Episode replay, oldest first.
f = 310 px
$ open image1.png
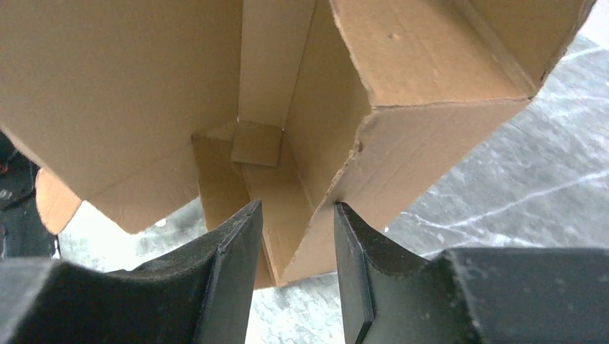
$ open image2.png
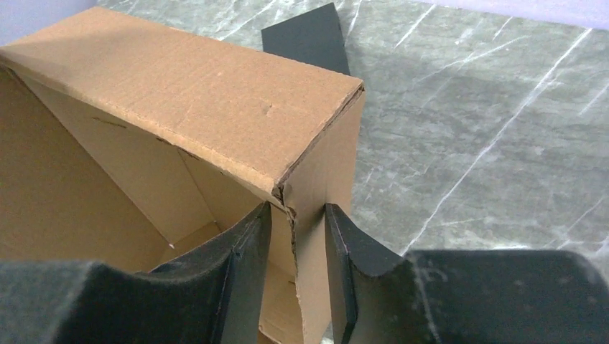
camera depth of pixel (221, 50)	148 mm
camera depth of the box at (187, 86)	131 mm
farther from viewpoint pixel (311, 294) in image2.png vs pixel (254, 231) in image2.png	pixel (311, 294) in image2.png
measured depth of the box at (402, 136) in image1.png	110 mm
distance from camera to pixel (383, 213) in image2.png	323 mm
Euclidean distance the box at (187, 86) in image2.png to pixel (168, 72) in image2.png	16 mm
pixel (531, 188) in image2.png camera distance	283 mm
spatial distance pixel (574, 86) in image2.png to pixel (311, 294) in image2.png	314 mm
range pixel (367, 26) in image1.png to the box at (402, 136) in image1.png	40 mm
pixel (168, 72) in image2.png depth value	138 mm
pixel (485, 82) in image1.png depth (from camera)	106 mm
